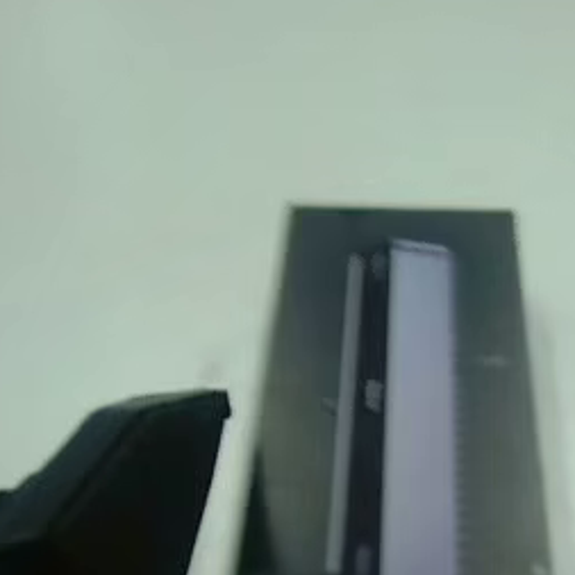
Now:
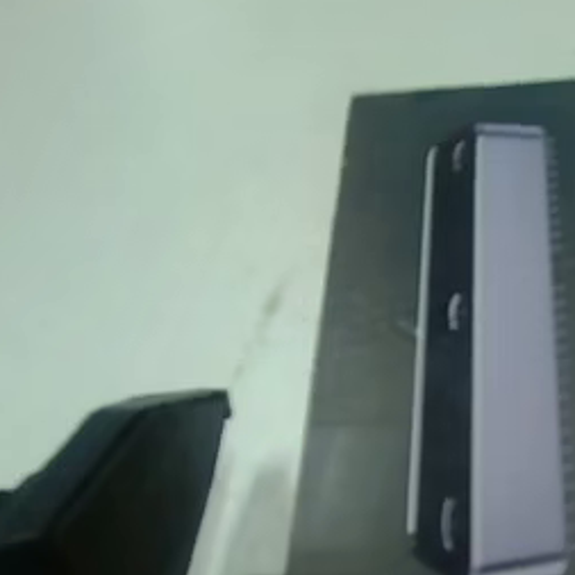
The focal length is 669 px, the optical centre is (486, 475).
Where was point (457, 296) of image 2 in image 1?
[372, 381]
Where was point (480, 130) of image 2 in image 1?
[395, 245]
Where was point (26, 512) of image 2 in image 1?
on the gripper
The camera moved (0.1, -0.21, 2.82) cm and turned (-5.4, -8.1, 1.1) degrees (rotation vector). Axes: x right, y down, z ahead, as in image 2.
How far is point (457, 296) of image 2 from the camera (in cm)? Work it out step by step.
Match in image 1: (372, 381)
Lens distortion: small
Corrected for the turn = (372, 381) rotated by (5.4, 8.1, -1.1) degrees = (464, 319)
Parallax in y = 319 - 296 = 23 px
Pixels from centre = 319 - 475 = -156 px
Depth = (focal length * move down - pixels from centre * move ahead) / parallax = (669 * (-0.21) - (-156) * 2.82) / 23 = (-140.49 - (-439.92)) / 23 = 299.43 / 23 = 13.0 cm
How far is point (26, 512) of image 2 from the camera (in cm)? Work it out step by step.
Match in image 1: it moves with the camera, so can't triangulate
Depth by eye: about 7.8 cm
